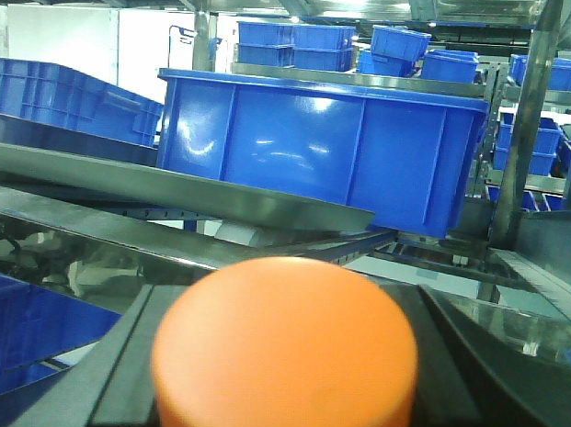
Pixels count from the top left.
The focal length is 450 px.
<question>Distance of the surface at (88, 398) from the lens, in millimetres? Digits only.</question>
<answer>73</answer>
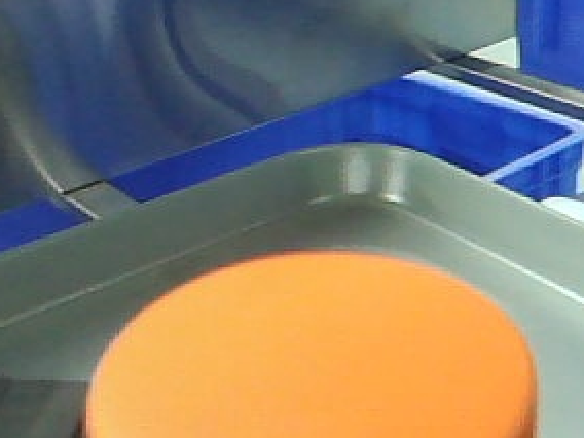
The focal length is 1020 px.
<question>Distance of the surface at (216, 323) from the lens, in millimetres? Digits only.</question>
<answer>114</answer>
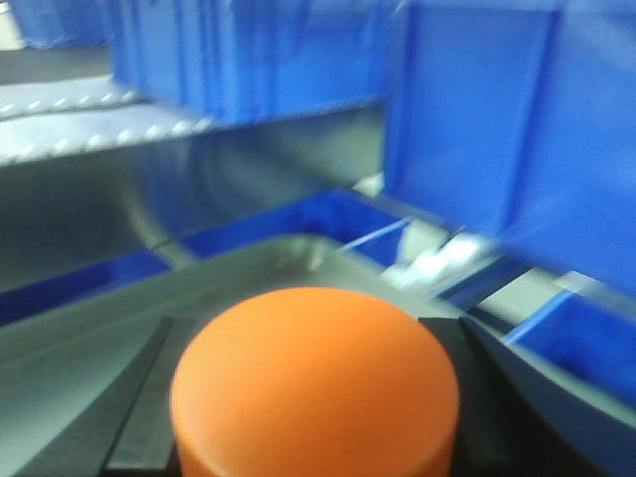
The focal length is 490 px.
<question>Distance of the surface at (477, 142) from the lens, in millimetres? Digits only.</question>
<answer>355</answer>
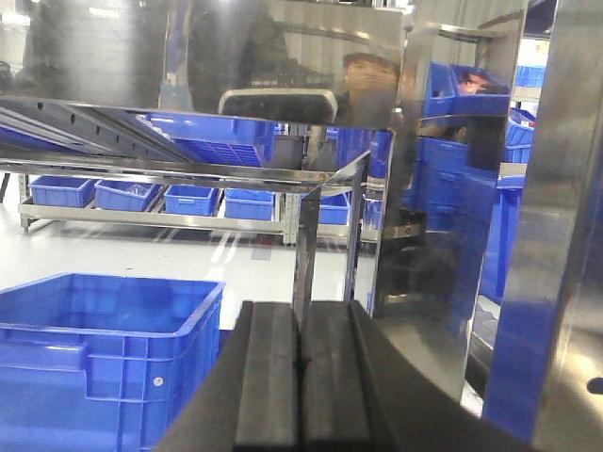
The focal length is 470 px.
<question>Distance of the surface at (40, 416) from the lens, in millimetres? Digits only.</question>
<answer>532</answer>
